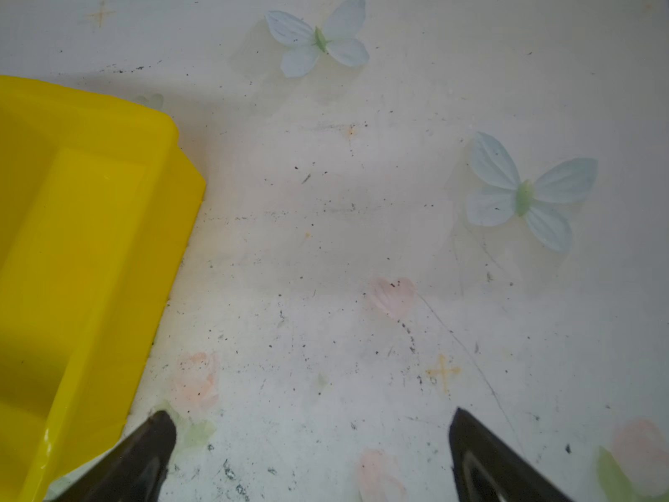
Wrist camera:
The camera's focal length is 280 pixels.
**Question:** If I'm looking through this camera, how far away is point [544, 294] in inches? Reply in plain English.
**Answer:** Seen from the camera, point [544, 294] lies at a depth of 9.2 inches.

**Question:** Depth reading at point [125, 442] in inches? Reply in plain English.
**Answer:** From the lens, point [125, 442] is about 2.8 inches away.

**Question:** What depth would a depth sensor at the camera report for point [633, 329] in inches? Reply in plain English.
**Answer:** Measured from the camera, point [633, 329] is 9.0 inches away.

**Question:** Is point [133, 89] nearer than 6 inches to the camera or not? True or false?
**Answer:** False.

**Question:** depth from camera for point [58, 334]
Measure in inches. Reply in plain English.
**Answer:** From the lens, point [58, 334] is about 8.6 inches away.

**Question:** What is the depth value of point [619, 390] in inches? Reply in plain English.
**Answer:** The camera sees point [619, 390] at a depth of 8.5 inches.

